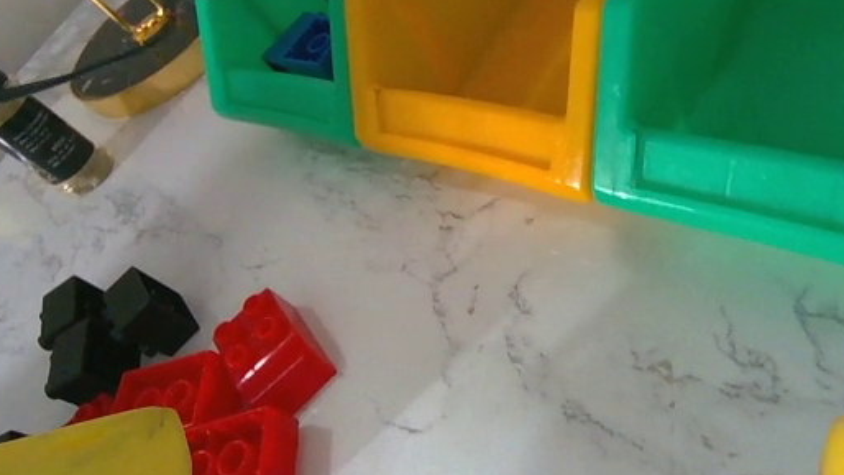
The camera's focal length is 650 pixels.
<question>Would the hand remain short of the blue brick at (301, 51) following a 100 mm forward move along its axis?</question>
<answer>Yes</answer>
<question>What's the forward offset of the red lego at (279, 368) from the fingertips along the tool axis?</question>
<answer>13.2 cm</answer>
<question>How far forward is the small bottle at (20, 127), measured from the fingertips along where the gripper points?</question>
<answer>29.4 cm</answer>
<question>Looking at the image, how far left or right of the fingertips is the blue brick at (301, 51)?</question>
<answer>Left by 10.9 cm</answer>
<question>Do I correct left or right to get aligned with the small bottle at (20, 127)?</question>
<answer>Left</answer>
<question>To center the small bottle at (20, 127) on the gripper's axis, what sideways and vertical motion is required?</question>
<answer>Left by 29.2 cm, down by 5.0 cm</answer>
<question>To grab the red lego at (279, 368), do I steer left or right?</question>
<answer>Left</answer>
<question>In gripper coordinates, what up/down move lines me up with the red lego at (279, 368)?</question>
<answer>Down by 9.5 cm</answer>
